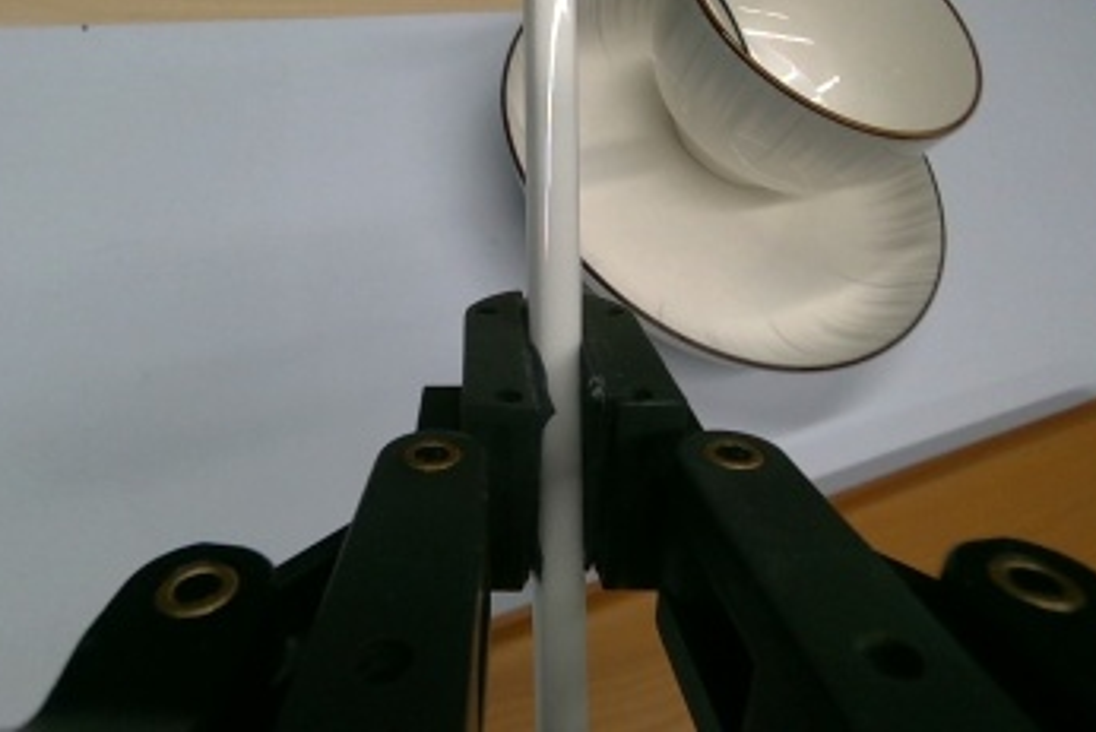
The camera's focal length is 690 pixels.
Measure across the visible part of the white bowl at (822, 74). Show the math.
Real size ≈ 11.1 cm
Edge pixels: (657, 82), (980, 82)
Size in the image = 980 - 657 = 323 px
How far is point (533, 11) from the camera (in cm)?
9.7
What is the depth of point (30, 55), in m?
0.221
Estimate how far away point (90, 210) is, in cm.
20.1
